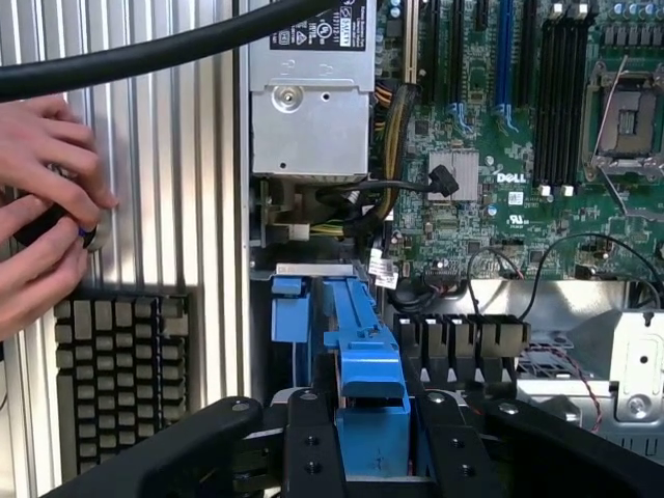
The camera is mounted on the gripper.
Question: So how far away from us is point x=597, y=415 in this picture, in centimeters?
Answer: It's 30.8 cm away.

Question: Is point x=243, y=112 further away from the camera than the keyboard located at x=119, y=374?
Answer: No.

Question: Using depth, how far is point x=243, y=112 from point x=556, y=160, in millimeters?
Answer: About 292 mm.

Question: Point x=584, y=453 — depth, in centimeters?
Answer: Maybe 8.5 cm.

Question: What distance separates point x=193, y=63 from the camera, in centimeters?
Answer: 37.4 cm from the camera.

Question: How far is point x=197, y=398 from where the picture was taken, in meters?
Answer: The depth is 0.401 m.

